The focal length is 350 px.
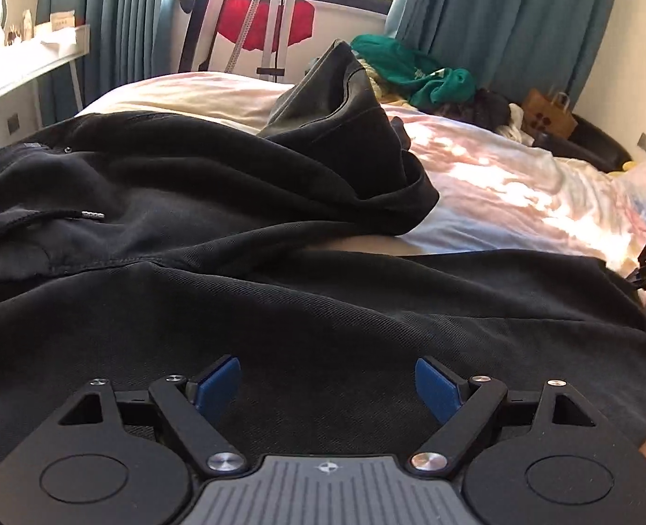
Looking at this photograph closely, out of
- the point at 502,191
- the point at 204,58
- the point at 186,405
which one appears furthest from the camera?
the point at 204,58

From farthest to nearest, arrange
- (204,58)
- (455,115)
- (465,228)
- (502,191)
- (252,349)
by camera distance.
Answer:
(455,115)
(204,58)
(502,191)
(465,228)
(252,349)

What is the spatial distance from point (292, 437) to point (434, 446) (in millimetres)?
113

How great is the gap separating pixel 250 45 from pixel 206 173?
3.525ft

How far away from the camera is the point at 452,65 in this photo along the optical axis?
1459 millimetres

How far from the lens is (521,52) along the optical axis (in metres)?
1.383

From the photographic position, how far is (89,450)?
0.172ft

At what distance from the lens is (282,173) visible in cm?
29.6

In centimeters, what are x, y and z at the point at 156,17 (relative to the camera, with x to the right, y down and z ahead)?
(-77.1, -114.9, 116.4)

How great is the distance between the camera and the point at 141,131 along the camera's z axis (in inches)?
11.21

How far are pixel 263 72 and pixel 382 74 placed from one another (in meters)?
0.516

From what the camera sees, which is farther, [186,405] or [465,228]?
[465,228]

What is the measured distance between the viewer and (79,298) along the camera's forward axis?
16.6cm

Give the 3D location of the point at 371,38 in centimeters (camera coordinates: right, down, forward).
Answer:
(22.8, -108.4, 140.4)

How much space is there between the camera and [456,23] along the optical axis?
4.286ft

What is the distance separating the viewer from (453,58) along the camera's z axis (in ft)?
4.710

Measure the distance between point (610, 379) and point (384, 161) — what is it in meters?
0.306

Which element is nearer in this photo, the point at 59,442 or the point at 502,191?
the point at 59,442

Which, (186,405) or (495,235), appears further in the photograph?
(495,235)

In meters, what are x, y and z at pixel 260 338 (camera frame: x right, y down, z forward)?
(-0.035, 0.042, 0.185)

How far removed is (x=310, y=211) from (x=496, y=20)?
1789mm

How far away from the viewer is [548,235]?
398 millimetres

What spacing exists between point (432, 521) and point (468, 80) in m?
1.489
